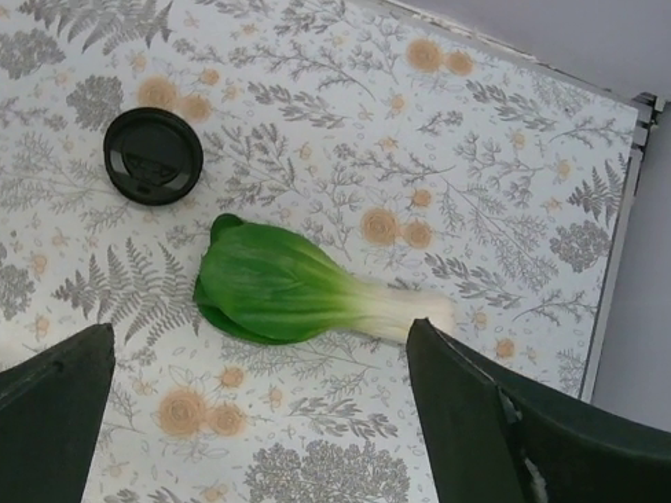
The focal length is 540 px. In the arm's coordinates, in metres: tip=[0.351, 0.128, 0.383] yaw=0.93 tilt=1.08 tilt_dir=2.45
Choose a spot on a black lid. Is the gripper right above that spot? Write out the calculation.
Black lid: at (153, 157)
Where the gripper would land: (230, 366)
Gap right in the image ≈ -0.077 m
Gap up in the image ≈ 0.193 m
Image right, in the arm's axes = (cos(yaw), sin(yaw)) = (cos(0.93), sin(0.93)) = (0.598, 0.802)
Image up, in the arm's axes = (-sin(yaw), cos(yaw)) = (-0.802, 0.598)
Move = gap right × image right + gap up × image up = -0.077 × (0.598, 0.802) + 0.193 × (-0.802, 0.598) = (-0.201, 0.054) m
Target = tip + move = (0.351, 0.128) + (-0.201, 0.054) = (0.150, 0.182) m
Length of the move = √((-0.201)² + 0.054²) = 0.208 m
Lined up (within 0.02 m)? 0.208 ≥ 0.02, so no
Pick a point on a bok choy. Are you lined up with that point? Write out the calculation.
Bok choy: at (270, 289)
Where the gripper would land: (230, 366)
Gap right in the image ≈ 0.031 m
Gap up in the image ≈ 0.063 m
Image right, in the arm's axes = (cos(yaw), sin(yaw)) = (cos(0.93), sin(0.93)) = (0.598, 0.802)
Image up, in the arm's axes = (-sin(yaw), cos(yaw)) = (-0.802, 0.598)
Move = gap right × image right + gap up × image up = 0.031 × (0.598, 0.802) + 0.063 × (-0.802, 0.598) = (-0.032, 0.063) m
Target = tip + move = (0.351, 0.128) + (-0.032, 0.063) = (0.319, 0.191) m
Length of the move = √((-0.032)² + 0.063²) = 0.071 m
Lined up (within 0.02 m)? 0.071 ≥ 0.02, so no
